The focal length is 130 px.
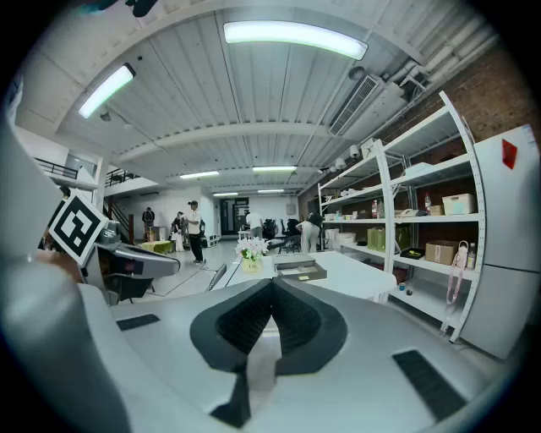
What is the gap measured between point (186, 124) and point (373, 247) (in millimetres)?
3661

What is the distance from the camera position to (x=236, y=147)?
2.867 m

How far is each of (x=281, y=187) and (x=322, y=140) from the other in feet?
8.836

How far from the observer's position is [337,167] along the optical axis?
228.5 cm

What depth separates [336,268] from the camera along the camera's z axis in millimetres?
656

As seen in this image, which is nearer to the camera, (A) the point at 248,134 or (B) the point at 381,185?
(B) the point at 381,185

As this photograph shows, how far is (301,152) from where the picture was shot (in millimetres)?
3246

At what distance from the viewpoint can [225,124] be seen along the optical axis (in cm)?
205.0

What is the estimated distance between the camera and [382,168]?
1.197 metres

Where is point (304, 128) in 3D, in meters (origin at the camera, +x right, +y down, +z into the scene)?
(0.649, -1.670, 2.102)

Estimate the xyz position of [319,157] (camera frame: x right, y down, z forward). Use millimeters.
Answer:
(1499, -1778, 3540)

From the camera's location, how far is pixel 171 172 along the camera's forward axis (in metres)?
3.662

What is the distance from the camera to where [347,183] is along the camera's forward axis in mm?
2569

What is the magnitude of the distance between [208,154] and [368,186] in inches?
150.08

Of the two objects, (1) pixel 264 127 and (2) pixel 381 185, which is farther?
(1) pixel 264 127

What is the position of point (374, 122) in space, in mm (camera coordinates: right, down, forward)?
(1706, -1540, 1458)

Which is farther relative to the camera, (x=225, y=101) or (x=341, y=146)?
(x=341, y=146)

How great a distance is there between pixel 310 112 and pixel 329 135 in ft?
1.929

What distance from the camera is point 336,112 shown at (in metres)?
1.747

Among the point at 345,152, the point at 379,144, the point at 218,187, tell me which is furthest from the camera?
the point at 218,187

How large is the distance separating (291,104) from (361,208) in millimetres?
2381

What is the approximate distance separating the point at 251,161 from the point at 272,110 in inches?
75.75

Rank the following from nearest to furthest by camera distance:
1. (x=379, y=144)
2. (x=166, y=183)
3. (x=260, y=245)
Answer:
(x=260, y=245)
(x=379, y=144)
(x=166, y=183)
